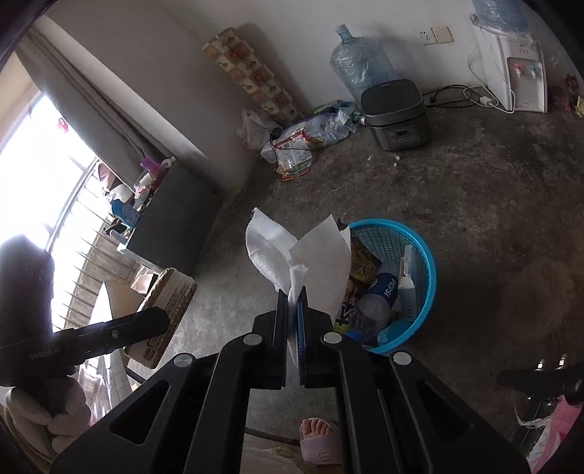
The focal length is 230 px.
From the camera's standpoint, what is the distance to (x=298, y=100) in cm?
125.4

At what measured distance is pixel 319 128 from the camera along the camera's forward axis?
0.988 metres

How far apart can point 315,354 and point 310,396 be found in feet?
1.826

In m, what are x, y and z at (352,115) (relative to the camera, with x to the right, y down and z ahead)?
(0.303, -0.611, 0.937)

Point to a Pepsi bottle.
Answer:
(376, 299)

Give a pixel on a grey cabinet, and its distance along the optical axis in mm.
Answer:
[168,219], 1063 mm

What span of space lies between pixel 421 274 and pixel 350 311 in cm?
13.8

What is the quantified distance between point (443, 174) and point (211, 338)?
1.041m

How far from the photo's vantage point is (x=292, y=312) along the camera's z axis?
106 millimetres

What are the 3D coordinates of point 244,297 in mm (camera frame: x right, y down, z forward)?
(-172, 213, 825)

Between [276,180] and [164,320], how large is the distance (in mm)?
1046

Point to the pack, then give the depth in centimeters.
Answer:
(172, 295), 13.5 centimeters

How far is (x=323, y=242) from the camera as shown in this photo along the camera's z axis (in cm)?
14.1

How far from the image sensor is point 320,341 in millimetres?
79

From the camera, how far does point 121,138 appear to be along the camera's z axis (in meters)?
1.030

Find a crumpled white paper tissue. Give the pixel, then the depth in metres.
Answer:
(292, 252), 0.130 metres

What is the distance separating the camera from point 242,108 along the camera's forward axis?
1.239 metres

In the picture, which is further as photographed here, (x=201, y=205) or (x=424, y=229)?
(x=201, y=205)

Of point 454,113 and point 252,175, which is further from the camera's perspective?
point 252,175

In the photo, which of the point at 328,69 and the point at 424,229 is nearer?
the point at 424,229

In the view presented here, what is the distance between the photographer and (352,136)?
0.932 meters
